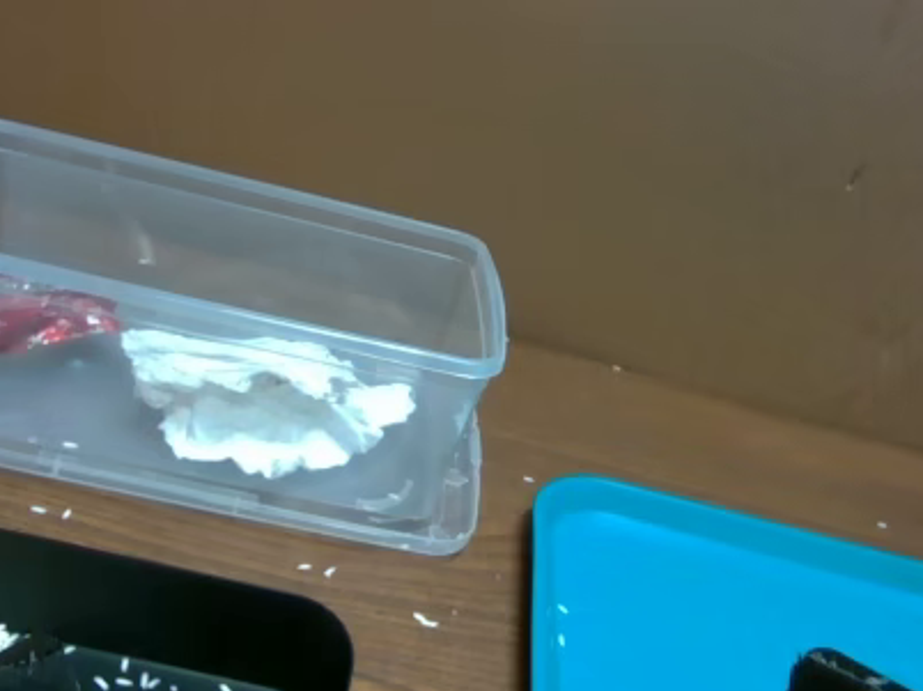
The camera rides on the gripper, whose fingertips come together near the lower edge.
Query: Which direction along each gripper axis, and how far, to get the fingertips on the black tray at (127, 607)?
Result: left by 0.108 metres; down by 0.105 metres; forward by 0.136 metres
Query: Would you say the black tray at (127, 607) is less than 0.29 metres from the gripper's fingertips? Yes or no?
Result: yes
